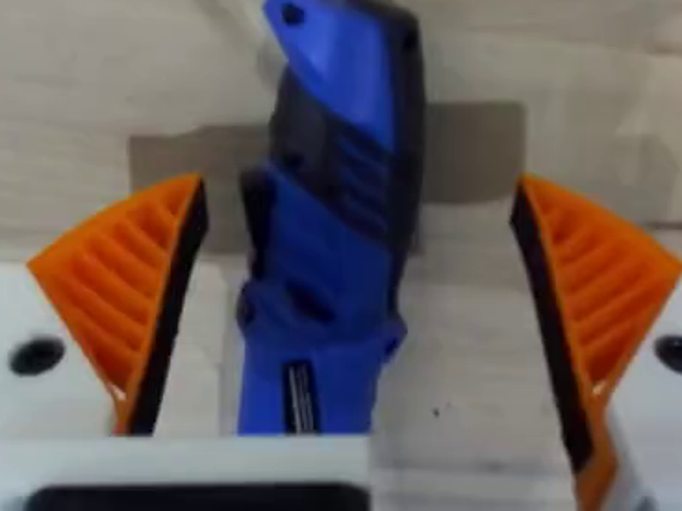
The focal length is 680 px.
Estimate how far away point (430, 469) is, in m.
0.28
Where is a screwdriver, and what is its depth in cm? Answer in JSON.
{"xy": [334, 230], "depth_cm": 20.8}
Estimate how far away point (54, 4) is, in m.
0.22
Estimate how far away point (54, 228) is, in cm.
24.3
